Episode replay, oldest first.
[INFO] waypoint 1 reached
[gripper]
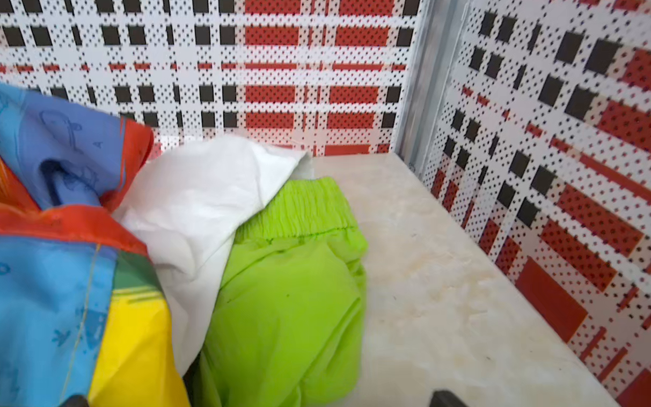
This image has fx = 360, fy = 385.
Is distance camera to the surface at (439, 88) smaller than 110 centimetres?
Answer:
yes
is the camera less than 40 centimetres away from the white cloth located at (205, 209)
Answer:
yes
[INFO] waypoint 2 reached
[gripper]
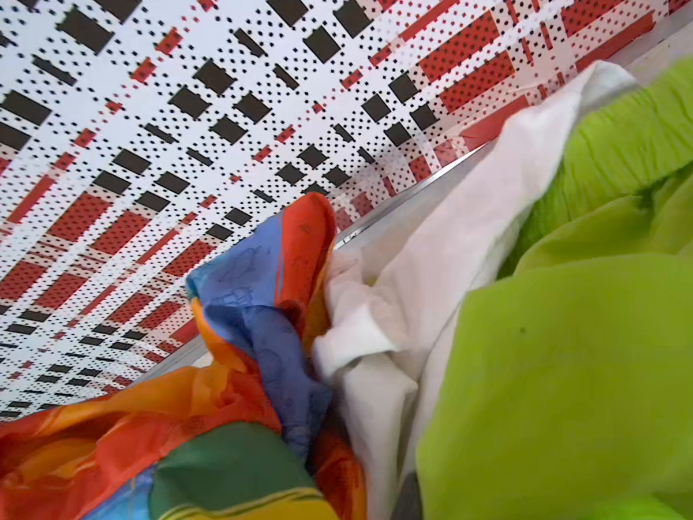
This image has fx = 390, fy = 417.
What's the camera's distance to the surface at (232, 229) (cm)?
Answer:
46.6 centimetres
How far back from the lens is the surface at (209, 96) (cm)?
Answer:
34.3 centimetres
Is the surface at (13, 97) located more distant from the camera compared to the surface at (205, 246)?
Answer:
no
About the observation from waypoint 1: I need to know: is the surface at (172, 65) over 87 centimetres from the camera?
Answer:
no
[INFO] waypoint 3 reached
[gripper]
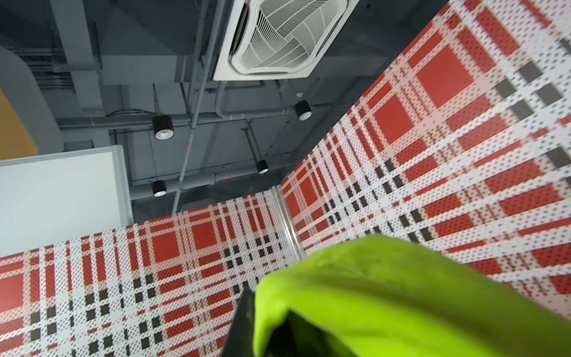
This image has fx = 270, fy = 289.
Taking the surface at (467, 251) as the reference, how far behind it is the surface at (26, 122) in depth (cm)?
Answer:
104.6 centimetres
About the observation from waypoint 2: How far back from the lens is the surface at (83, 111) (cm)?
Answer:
34.6 centimetres
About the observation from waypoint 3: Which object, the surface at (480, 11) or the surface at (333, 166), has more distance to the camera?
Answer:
the surface at (333, 166)
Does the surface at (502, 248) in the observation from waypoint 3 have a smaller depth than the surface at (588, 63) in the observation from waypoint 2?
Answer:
no
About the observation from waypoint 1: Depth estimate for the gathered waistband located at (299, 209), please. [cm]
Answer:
27.9 centimetres
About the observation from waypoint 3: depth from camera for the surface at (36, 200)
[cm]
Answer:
74.2 centimetres
